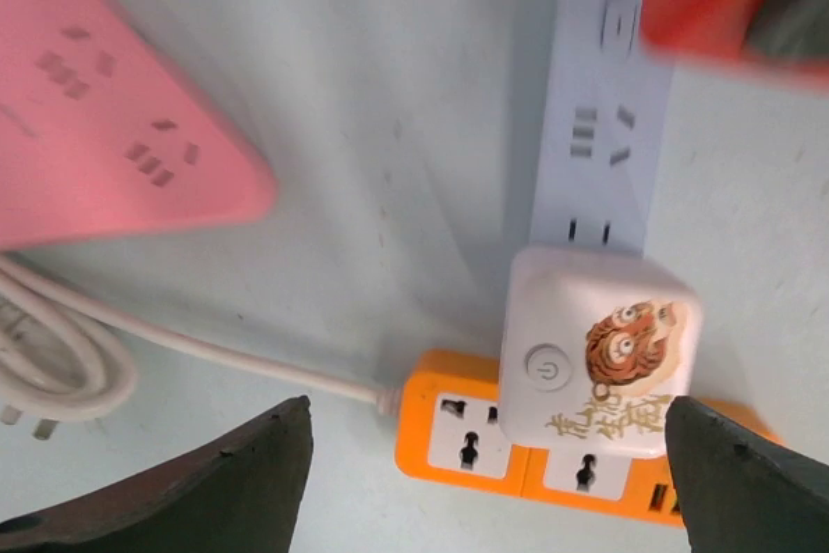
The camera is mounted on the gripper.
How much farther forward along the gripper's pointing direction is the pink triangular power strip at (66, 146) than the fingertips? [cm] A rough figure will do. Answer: Around 11 centimetres.
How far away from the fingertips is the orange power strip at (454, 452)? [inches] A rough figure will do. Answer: Around 4 inches.
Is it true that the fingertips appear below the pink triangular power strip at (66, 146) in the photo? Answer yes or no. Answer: Yes.
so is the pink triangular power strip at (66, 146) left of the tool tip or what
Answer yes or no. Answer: Yes.
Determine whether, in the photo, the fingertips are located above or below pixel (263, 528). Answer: Above.
